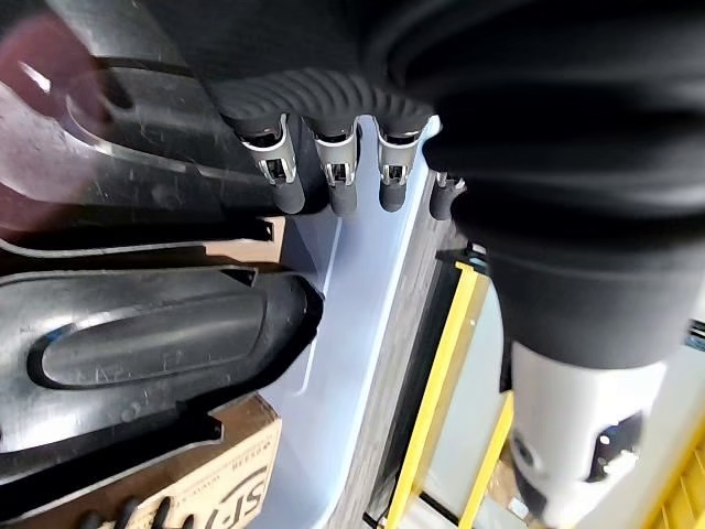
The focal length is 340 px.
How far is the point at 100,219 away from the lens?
0.728 feet

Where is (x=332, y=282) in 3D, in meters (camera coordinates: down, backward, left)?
(-0.002, -0.426, 0.035)

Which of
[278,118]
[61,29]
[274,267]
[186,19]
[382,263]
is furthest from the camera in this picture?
[382,263]

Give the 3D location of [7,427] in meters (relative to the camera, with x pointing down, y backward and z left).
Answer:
(0.090, -0.215, 0.224)

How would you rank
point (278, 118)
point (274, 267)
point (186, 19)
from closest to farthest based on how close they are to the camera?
point (186, 19)
point (278, 118)
point (274, 267)

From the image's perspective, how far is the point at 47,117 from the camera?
0.626 feet

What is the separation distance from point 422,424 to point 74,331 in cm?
126.9

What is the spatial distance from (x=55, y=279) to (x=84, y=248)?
43 mm

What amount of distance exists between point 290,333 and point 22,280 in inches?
9.76

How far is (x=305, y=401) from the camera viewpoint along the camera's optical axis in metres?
0.458

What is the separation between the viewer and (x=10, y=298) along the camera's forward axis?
196 mm

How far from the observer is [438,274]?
1.272 m

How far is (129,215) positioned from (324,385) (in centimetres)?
29.4

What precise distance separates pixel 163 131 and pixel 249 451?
303 mm

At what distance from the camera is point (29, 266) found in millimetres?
187

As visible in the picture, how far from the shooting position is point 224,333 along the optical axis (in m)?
0.326

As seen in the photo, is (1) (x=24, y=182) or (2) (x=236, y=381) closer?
(1) (x=24, y=182)

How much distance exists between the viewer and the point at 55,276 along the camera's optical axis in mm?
201

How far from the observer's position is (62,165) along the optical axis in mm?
203

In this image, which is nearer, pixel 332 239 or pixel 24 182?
pixel 24 182

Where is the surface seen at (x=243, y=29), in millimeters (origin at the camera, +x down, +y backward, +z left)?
(-48, -65, 22)

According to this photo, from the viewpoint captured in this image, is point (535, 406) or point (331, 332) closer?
point (535, 406)

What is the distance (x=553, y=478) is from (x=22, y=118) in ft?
0.912
